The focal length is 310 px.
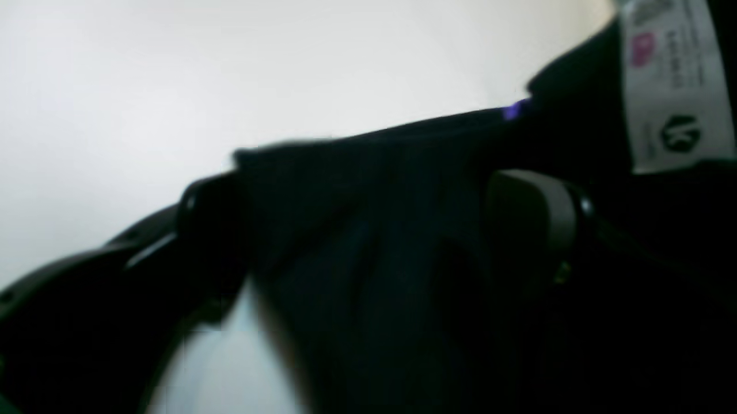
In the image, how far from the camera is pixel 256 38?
138 mm

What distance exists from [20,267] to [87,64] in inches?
2.64

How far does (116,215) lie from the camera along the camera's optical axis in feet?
0.326

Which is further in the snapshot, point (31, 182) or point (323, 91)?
point (323, 91)

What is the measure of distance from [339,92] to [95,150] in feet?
0.325

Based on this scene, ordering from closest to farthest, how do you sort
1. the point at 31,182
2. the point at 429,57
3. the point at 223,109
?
the point at 31,182
the point at 223,109
the point at 429,57

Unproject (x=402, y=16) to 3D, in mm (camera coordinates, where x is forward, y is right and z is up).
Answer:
(197, 18, 123)

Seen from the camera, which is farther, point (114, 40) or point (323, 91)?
point (323, 91)

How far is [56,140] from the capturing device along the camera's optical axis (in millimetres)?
95

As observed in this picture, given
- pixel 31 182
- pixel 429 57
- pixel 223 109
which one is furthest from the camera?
pixel 429 57

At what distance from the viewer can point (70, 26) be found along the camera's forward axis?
0.335ft

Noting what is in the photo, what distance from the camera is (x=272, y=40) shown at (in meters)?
0.142

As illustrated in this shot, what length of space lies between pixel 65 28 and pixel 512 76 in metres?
0.266

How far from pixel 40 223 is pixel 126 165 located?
0.091 feet

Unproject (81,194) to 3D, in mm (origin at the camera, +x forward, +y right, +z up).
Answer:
(96, -91, 5)

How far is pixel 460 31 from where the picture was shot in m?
0.228

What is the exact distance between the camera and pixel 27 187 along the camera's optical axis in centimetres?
8.9

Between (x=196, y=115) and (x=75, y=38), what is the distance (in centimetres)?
4.2

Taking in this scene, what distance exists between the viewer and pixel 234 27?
13.4 cm

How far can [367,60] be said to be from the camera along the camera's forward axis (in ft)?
0.559

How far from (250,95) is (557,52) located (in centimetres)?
31.7

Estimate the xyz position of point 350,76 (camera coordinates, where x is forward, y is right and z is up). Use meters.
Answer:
(0.161, -0.012, 0.069)

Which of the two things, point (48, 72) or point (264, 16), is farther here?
point (264, 16)
